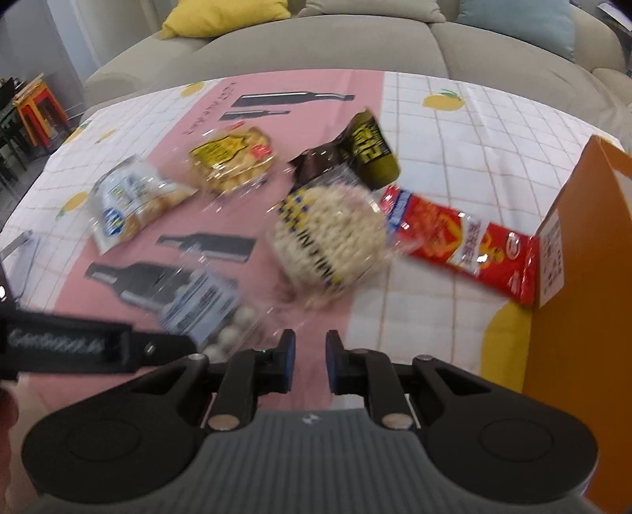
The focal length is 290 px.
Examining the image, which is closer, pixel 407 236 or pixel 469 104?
pixel 407 236

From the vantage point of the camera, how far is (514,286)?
17.1 centimetres

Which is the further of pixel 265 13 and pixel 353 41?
pixel 265 13

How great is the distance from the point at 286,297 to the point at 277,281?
0.048 ft

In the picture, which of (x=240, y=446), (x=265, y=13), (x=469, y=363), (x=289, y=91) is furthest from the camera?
(x=265, y=13)

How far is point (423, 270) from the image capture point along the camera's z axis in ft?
0.65

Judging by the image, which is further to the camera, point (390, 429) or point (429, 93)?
point (429, 93)

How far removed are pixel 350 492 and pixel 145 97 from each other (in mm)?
704

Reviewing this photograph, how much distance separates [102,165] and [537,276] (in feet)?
1.77

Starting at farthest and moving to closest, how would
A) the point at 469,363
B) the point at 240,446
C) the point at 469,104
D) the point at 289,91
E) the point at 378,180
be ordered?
the point at 289,91
the point at 469,104
the point at 378,180
the point at 469,363
the point at 240,446

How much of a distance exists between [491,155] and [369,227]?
19.4 cm

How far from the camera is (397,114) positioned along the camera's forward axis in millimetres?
308

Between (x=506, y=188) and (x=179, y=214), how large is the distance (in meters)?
0.31

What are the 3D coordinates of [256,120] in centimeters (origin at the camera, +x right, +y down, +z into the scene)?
(-6.8, -18.1, 33.2)

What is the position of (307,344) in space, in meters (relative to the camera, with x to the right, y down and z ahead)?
(-0.002, 0.048, 0.179)

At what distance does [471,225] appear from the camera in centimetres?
19.7

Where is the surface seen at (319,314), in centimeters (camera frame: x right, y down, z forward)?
(0.5, 3.1, 18.9)

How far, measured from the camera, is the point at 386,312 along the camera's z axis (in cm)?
18.4

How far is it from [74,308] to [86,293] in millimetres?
21

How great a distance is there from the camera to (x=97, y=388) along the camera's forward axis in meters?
0.17

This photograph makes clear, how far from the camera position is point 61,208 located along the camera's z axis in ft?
1.03

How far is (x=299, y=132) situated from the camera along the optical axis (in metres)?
0.30

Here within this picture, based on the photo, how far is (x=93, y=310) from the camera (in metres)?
0.21
